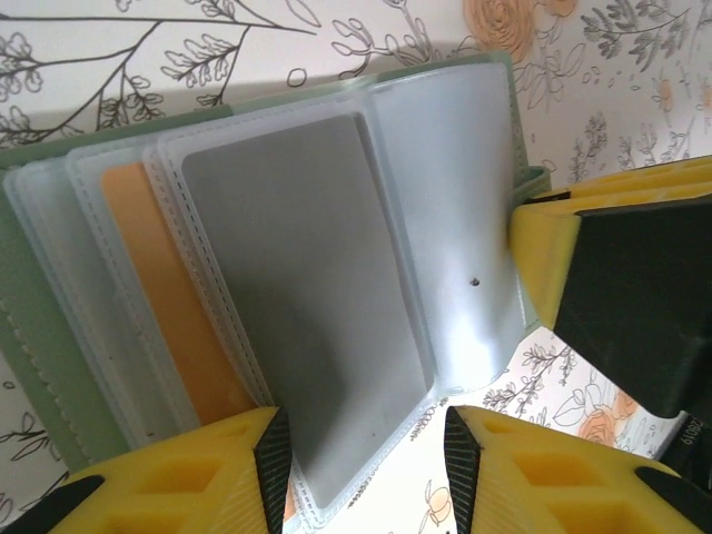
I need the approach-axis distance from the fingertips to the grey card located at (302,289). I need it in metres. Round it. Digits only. 0.02
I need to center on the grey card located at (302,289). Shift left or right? left
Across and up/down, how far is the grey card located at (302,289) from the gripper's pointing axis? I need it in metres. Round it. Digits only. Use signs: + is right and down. (-0.02, -0.02)
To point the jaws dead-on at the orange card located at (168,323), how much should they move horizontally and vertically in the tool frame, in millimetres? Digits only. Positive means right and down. (-41, -23)
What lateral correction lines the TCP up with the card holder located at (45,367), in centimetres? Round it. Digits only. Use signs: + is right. -6
